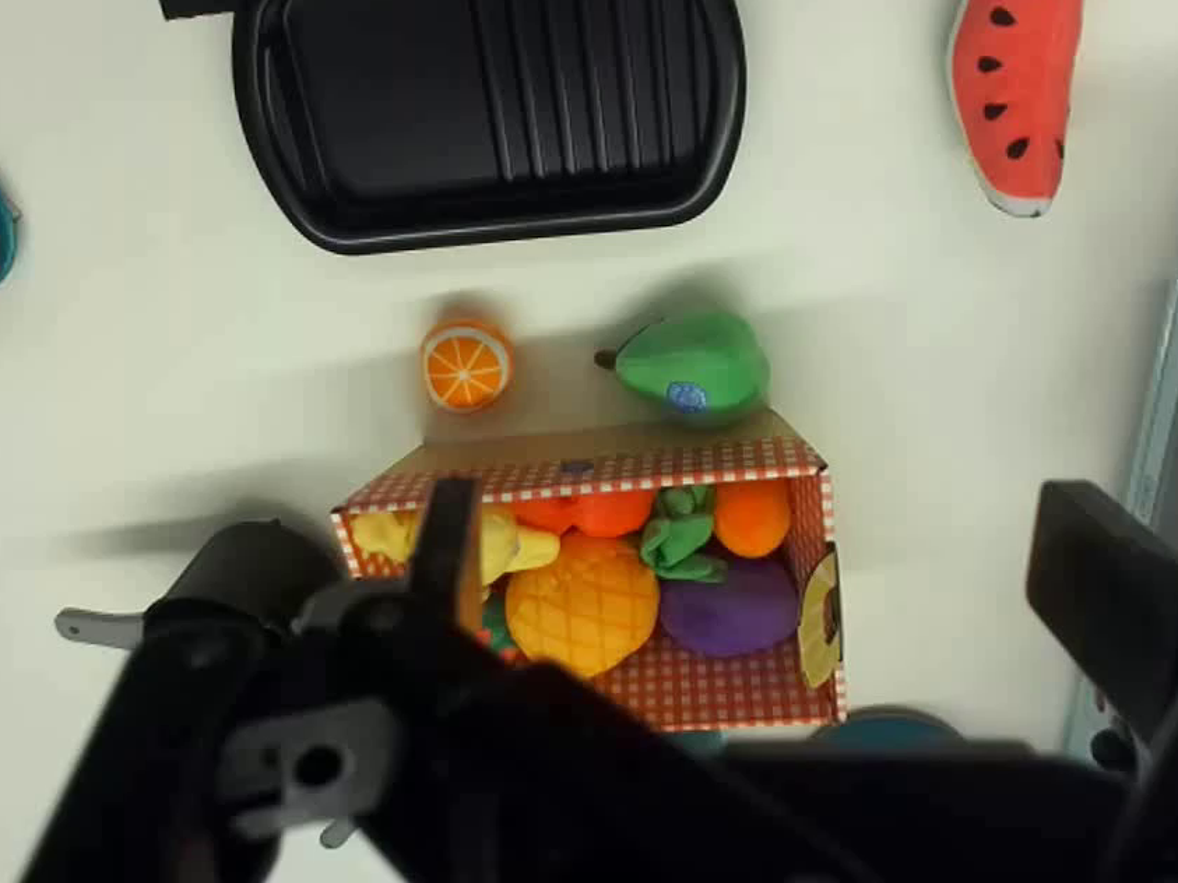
For a 6 cm opening, is the pineapple plush toy located at <583, 601> narrow enough?
Answer:
no
Report the point-to-point distance between the pineapple plush toy located at <583, 601> and the purple plush located at <725, 619>.
Answer:
About 8.6 cm, straight-line.
Please report the distance between the lens and the purple plush.
Answer:
Roughly 60.4 cm from the viewpoint.
